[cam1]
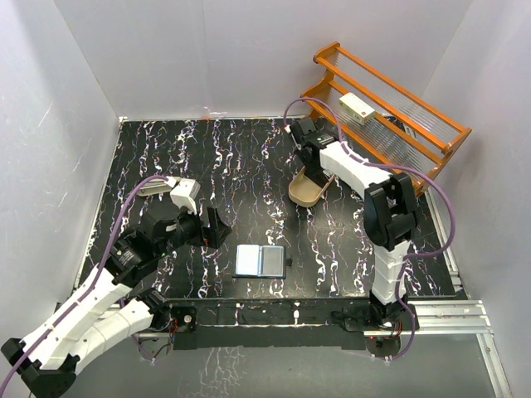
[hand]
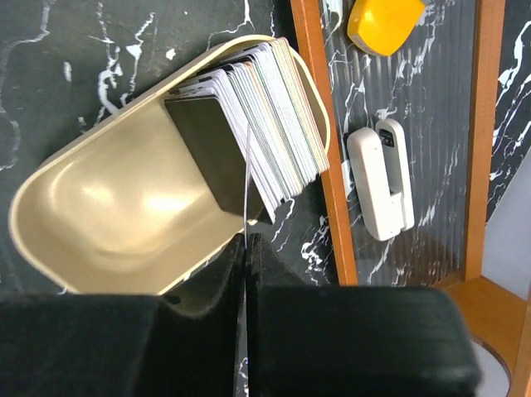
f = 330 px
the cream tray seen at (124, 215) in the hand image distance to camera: 22.3 centimetres
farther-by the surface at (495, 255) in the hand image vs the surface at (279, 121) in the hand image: 23.7 centimetres
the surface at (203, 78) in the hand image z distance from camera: 17.2 centimetres
